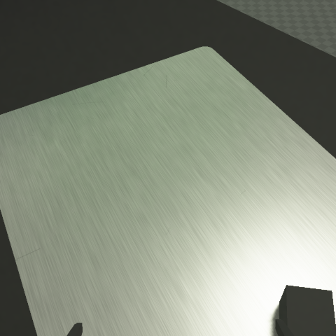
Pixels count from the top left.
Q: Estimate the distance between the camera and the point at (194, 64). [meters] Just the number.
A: 0.443
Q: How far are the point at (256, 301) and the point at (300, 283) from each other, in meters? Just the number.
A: 0.034
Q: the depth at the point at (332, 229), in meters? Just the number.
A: 0.292
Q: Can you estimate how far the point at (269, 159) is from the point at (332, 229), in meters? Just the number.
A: 0.082
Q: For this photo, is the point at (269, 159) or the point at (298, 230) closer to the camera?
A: point at (298, 230)
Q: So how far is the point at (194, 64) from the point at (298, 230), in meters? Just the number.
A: 0.235
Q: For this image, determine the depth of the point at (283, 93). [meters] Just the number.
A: 0.400
